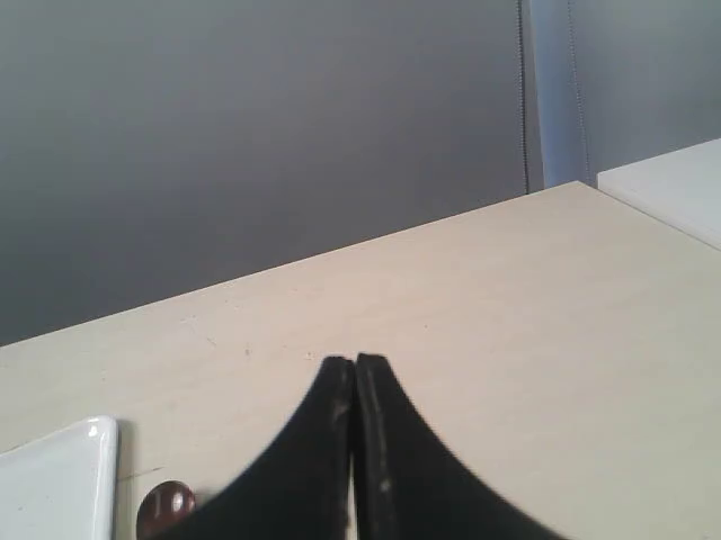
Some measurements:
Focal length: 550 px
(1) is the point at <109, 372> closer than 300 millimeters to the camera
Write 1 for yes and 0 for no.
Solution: 0
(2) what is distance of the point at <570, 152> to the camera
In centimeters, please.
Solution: 95.0 centimeters.
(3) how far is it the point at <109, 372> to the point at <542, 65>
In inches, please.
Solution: Around 30.3 inches.
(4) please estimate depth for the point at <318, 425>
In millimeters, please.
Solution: Roughly 86 millimeters from the viewpoint.
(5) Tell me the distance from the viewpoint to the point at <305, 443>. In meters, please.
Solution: The point at <305, 443> sits about 0.081 meters away.
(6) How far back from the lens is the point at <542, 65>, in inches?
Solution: That's 35.7 inches.
